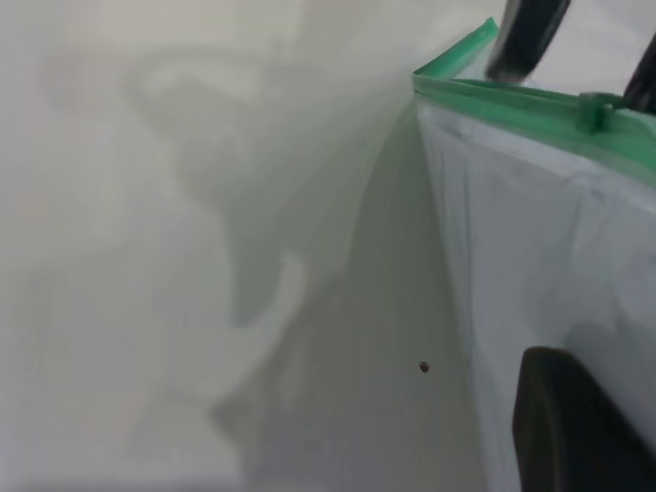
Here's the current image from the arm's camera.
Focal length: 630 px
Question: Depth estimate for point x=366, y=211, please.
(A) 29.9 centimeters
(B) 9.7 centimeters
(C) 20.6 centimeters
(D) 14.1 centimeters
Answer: (A)

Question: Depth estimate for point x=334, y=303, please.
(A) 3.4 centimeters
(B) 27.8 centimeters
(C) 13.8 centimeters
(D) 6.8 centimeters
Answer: (B)

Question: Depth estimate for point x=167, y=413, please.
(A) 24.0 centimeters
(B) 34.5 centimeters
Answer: (A)

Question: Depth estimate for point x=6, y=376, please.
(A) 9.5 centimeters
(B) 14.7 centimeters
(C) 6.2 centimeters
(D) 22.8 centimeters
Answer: (D)

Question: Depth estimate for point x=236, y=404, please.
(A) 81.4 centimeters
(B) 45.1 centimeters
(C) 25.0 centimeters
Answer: (C)

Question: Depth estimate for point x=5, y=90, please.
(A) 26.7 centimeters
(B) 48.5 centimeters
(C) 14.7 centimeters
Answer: (A)

